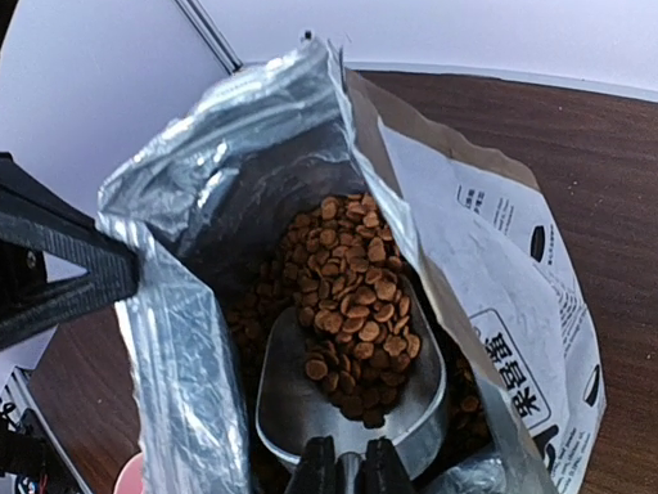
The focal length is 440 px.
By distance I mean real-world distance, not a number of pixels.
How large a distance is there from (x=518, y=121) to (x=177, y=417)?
46.7 centimetres

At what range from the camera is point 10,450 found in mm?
427

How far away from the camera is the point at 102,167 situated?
68.3 centimetres

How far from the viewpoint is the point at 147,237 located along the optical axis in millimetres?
133

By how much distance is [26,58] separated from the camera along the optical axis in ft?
1.71

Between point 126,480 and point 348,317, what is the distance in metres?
0.38

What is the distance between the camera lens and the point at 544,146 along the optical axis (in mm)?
424

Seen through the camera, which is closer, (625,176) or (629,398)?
(629,398)

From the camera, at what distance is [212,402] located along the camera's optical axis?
0.418 feet

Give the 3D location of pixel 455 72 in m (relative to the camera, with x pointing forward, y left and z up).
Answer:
(0.540, -0.171, 0.234)

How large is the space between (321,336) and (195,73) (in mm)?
772

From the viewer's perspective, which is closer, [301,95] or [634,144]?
[301,95]

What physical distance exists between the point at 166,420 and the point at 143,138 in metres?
0.72

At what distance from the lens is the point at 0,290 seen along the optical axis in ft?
0.42

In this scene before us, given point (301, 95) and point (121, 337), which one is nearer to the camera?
point (301, 95)

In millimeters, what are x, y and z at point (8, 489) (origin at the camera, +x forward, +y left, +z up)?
(491, 510, -391)

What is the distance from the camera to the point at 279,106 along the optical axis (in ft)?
0.41

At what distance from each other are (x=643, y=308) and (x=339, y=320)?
12.04 inches

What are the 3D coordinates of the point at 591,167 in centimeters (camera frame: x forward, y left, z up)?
(38.5, -26.9, 7.8)

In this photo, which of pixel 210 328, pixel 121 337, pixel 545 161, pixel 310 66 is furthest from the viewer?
pixel 121 337

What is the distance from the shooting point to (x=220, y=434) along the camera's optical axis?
0.12 m

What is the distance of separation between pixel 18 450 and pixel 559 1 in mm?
870

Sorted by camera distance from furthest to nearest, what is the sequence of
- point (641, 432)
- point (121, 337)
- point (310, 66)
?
point (121, 337) → point (641, 432) → point (310, 66)
